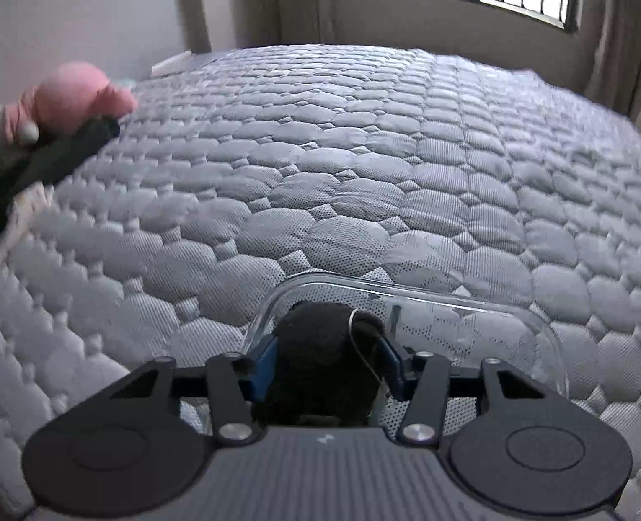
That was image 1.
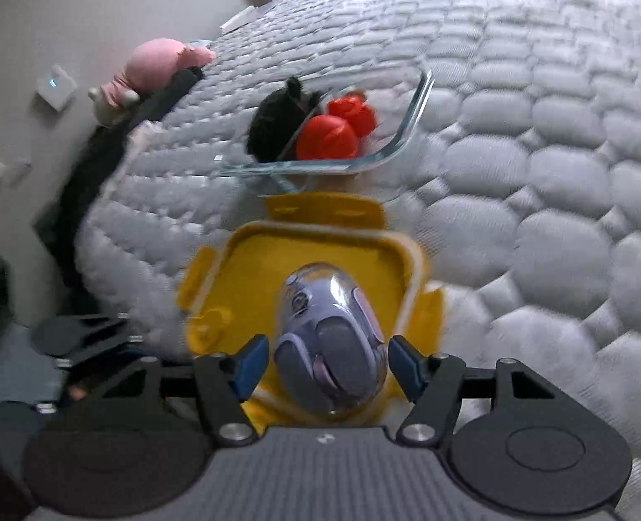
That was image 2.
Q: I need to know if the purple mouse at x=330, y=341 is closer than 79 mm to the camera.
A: no
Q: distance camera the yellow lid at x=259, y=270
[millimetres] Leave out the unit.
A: 254
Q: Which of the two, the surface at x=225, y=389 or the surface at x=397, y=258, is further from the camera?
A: surface at x=397, y=258
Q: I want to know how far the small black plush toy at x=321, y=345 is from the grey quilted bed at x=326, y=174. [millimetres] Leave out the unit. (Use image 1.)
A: 271
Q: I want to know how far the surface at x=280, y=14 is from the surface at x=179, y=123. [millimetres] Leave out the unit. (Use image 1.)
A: 1636
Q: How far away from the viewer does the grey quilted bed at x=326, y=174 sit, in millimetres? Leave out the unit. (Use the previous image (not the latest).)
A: 362
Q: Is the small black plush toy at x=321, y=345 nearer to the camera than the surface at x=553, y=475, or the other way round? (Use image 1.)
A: surface at x=553, y=475
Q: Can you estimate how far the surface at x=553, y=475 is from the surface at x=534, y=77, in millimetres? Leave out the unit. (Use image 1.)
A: 1169
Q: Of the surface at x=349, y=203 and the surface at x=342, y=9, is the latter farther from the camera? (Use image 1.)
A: yes
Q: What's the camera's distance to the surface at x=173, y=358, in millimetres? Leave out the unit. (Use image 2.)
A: 261
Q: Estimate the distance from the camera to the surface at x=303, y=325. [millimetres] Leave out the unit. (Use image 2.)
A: 138
